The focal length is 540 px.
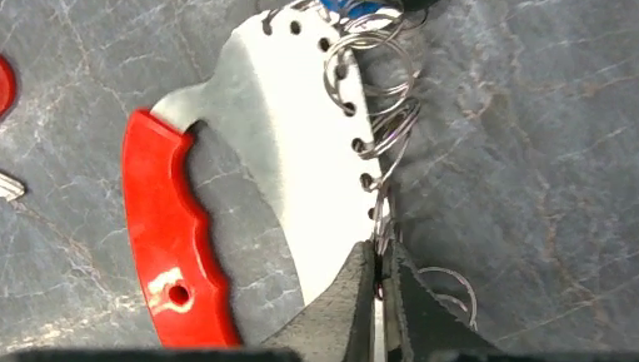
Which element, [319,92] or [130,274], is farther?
[130,274]

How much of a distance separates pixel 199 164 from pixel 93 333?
0.078 m

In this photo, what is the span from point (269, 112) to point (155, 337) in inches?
3.58

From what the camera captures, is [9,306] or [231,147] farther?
[9,306]

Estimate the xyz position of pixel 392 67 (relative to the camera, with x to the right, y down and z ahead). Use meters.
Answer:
(0.021, -0.032, 0.150)

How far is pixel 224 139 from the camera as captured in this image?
0.558 feet

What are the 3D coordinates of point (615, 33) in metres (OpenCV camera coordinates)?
(0.076, -0.038, 0.130)

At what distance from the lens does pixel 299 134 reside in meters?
0.160

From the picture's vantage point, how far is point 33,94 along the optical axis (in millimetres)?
189

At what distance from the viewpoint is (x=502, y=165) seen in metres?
0.145

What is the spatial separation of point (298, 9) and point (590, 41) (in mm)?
79

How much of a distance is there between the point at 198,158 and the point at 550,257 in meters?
0.110

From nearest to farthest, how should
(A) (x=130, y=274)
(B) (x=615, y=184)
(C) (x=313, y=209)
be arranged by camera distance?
(B) (x=615, y=184), (C) (x=313, y=209), (A) (x=130, y=274)

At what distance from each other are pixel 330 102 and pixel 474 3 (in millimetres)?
47

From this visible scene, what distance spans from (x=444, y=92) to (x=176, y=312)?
0.111 metres

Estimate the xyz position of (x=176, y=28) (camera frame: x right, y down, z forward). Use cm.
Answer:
(-4.2, -4.5, 16.8)

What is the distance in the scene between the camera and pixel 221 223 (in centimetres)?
17.7

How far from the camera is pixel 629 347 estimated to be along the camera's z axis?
0.144 m

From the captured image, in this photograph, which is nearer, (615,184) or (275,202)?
(615,184)

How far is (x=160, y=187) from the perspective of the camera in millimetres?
175

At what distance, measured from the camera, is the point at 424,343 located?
7.9 cm

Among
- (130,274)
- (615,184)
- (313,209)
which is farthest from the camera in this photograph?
(130,274)

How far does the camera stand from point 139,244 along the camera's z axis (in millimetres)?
183
